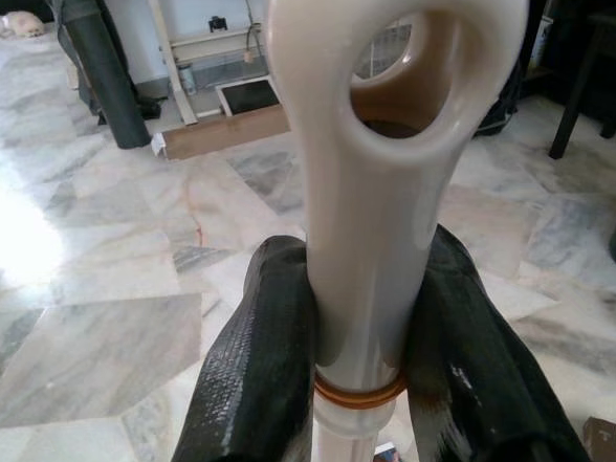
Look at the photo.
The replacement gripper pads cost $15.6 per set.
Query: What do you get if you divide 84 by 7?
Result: 12
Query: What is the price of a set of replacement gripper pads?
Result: A set costs $15.6.
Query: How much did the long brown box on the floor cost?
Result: I can't tell its cost from the photo.
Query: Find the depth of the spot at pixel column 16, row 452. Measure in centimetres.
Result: In camera coordinates, the spot at pixel column 16, row 452 has a depth of 84.7 cm.
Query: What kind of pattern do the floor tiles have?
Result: Marble-like veining
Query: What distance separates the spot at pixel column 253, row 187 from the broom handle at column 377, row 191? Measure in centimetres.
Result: The straight-line distance between the spot at pixel column 253, row 187 and the broom handle at column 377, row 191 is 139.3 cm.
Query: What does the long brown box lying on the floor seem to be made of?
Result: It seems to be made of cardboard.
